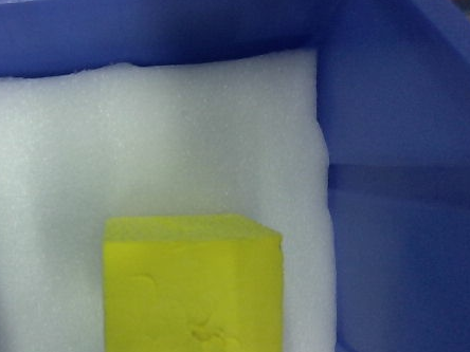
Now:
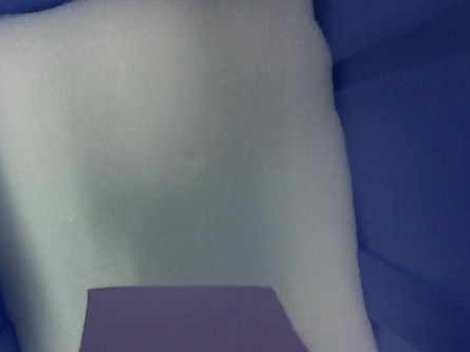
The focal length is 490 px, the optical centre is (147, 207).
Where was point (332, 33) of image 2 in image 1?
[332, 137]
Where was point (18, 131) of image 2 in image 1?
[5, 195]
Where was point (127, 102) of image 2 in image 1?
[122, 178]
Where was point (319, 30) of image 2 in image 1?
[319, 130]
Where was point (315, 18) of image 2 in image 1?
[317, 119]
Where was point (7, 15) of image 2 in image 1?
[8, 76]
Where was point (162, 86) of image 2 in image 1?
[159, 166]
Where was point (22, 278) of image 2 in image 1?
out of view
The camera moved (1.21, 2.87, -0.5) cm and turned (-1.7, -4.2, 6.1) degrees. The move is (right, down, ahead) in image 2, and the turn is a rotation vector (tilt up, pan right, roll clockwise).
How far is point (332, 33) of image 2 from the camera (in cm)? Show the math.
In image 1: (332, 137)
Lens distortion: small
Corrected for the turn = (332, 137) rotated by (1.7, 4.2, -6.1) degrees = (366, 98)
Shift in y = 98 - 33 = 65 px
Pixels from centre = 98 - 207 = -109 px
Depth = (focal length · move down - pixels from centre · move ahead) / shift = (490 · 2.87 - (-109) · (-0.5)) / 65 = (1406.3 - 54.5) / 65 = 1351.8 / 65 = 20.8 cm
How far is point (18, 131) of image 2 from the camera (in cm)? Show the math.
In image 1: (5, 195)
Lens distortion: small
Corrected for the turn = (5, 195) rotated by (1.7, 4.2, -6.1) degrees = (42, 194)
Shift in y = 194 - 131 = 63 px
Pixels from centre = 194 - 207 = -13 px
Depth = (focal length · move down - pixels from centre · move ahead) / shift = (490 · 2.87 - (-13) · (-0.5)) / 63 = (1406.3 - 6.5) / 63 = 1399.8 / 63 = 22.2 cm
